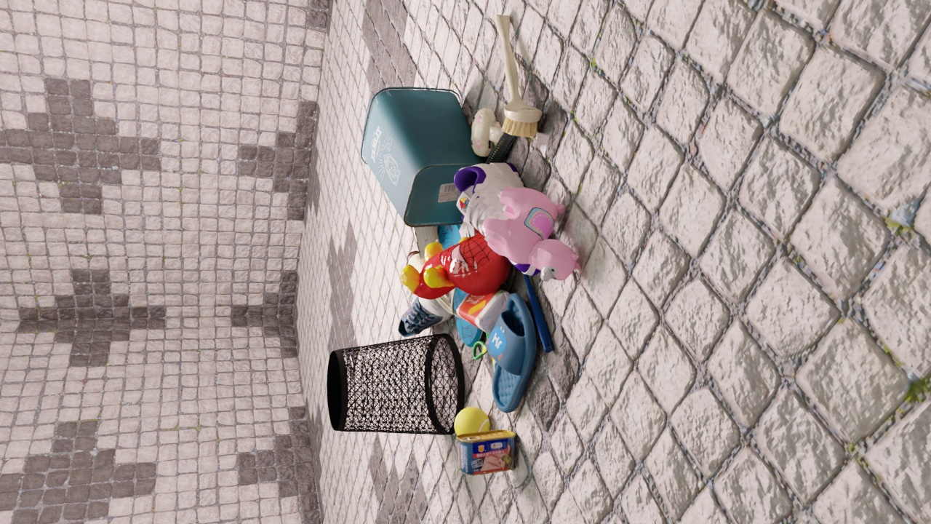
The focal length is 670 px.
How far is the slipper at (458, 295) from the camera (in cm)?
130.3
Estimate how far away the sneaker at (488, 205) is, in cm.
108.0
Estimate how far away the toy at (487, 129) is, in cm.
120.2
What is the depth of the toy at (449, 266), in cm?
117.1
